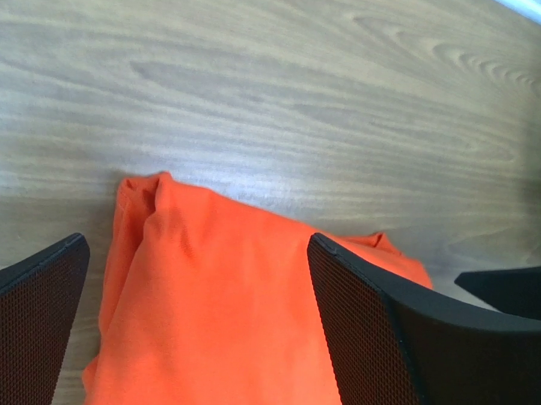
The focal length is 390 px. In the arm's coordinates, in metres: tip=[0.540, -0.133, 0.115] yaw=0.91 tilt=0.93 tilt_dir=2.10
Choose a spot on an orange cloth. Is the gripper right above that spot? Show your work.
Orange cloth: at (214, 338)
Where the gripper would land: (156, 229)
Offset right in the picture ≈ 0.032 m
Offset up in the picture ≈ -0.061 m
Picture right, in the arm's axes = (cos(yaw), sin(yaw)) = (cos(0.91), sin(0.91)) = (0.614, 0.790)
Picture up, in the arm's axes = (-sin(yaw), cos(yaw)) = (-0.790, 0.614)
Move = offset right × picture right + offset up × picture up = 0.032 × (0.614, 0.790) + (-0.061) × (-0.790, 0.614) = (0.068, -0.012) m
New position = tip + move = (0.540, -0.133) + (0.068, -0.012) = (0.608, -0.145) m
Distance to move = √(0.068² + (-0.012)²) = 0.069 m
Lined up (within 0.02 m)? 0.069 ≥ 0.02, so no
